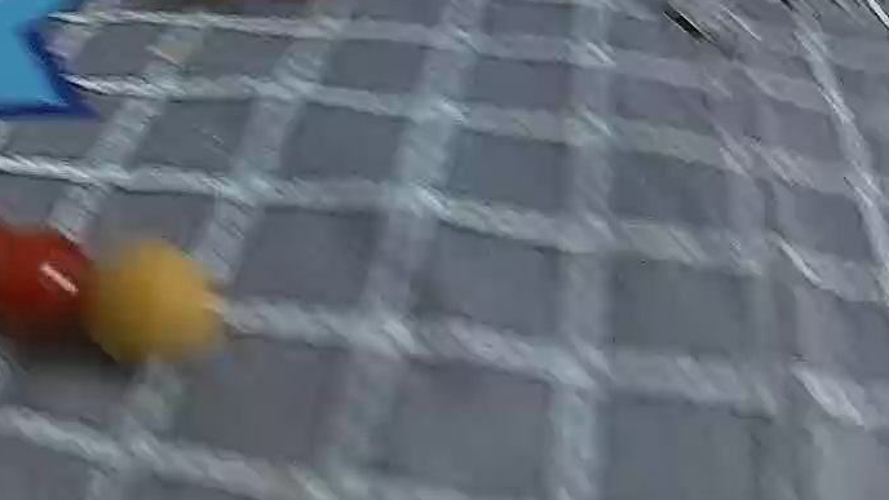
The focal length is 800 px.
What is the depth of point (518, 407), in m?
0.156
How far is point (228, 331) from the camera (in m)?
0.168
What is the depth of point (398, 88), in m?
0.221
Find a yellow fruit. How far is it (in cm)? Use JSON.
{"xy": [147, 301], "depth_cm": 15.2}
